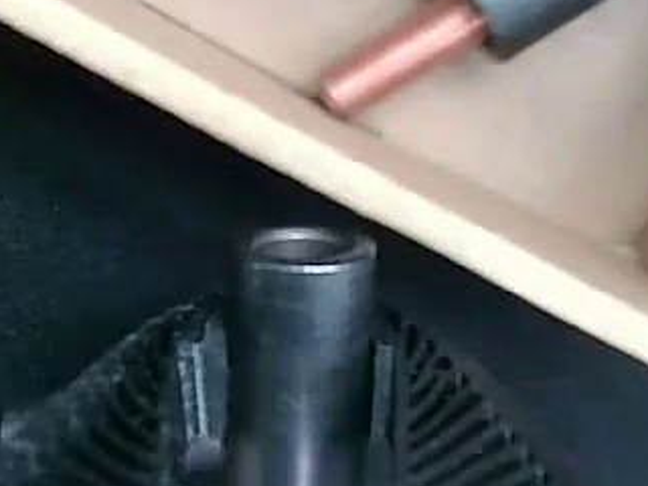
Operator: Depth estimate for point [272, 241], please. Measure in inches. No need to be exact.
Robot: Point [272, 241] sits about 5 inches away.
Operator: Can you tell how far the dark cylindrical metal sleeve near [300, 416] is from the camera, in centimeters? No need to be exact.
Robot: About 12 centimeters from the camera.
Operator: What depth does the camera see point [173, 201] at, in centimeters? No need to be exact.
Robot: It's about 16 centimeters away.
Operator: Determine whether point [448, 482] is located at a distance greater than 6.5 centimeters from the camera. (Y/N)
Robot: Y
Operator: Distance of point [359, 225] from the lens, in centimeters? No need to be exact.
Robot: Its depth is about 16 centimeters.
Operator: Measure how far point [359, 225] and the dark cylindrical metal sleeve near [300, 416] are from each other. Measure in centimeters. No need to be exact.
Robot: About 5 centimeters, straight-line.
